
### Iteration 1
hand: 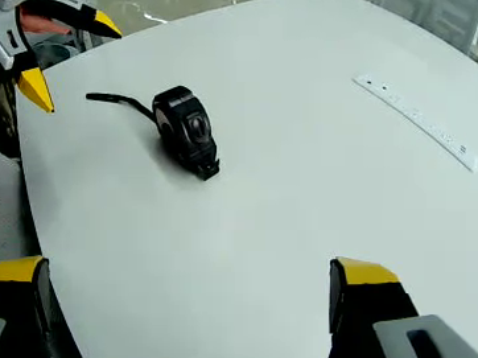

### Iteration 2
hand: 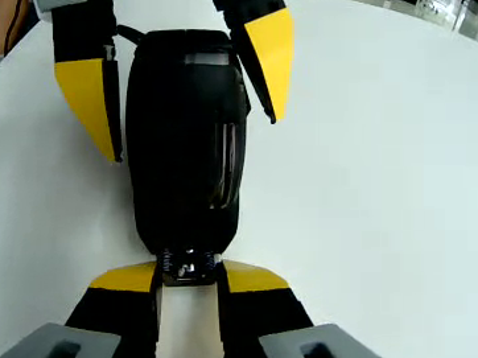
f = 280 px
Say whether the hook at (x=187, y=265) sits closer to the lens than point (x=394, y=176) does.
Yes

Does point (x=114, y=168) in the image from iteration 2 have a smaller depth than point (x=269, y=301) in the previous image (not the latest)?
Yes

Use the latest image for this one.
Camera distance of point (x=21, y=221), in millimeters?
125

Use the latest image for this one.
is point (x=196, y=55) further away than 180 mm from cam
No

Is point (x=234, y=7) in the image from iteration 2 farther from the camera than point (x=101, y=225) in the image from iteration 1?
No

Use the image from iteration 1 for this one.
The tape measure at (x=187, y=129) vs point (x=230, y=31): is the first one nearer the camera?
Yes

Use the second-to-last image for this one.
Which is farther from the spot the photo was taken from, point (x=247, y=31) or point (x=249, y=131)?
point (x=247, y=31)

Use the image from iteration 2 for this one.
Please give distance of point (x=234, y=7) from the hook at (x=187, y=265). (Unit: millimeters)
104

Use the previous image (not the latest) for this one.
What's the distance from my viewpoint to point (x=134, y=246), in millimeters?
274

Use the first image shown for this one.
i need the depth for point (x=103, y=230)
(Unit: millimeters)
280

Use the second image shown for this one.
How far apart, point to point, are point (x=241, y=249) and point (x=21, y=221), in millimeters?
125

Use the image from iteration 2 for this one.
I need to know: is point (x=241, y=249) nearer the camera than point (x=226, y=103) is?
No

